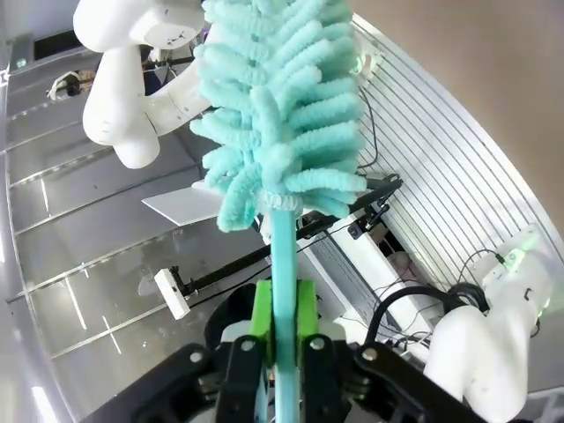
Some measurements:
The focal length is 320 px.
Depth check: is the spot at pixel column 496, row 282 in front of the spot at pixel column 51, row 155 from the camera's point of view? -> yep
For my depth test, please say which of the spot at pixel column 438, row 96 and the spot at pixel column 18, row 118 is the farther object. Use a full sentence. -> Of the spot at pixel column 438, row 96 and the spot at pixel column 18, row 118, the one sitting further away is the spot at pixel column 18, row 118.
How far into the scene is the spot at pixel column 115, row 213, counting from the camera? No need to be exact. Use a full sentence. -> The depth at the spot at pixel column 115, row 213 is 327 centimetres.
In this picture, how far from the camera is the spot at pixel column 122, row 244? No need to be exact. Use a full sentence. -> The spot at pixel column 122, row 244 lies at roughly 317 centimetres from the camera.
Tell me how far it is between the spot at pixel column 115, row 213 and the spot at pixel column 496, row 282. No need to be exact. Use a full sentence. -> Measured in 3D, the distance from the spot at pixel column 115, row 213 to the spot at pixel column 496, row 282 is 357 centimetres.
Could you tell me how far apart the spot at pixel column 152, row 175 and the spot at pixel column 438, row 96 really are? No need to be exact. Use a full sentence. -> A straight line from the spot at pixel column 152, row 175 to the spot at pixel column 438, row 96 would be 355 centimetres long.
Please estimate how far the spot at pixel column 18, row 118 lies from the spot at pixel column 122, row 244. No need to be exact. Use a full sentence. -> The spot at pixel column 18, row 118 and the spot at pixel column 122, row 244 sit about 240 centimetres from each other.
